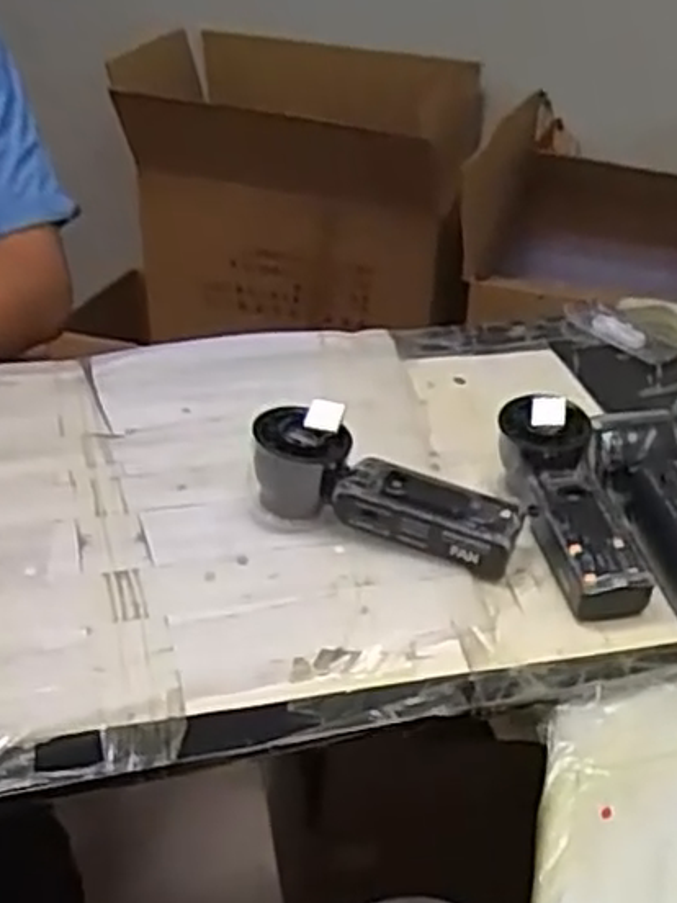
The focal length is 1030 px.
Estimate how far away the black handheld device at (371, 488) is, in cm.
60.4
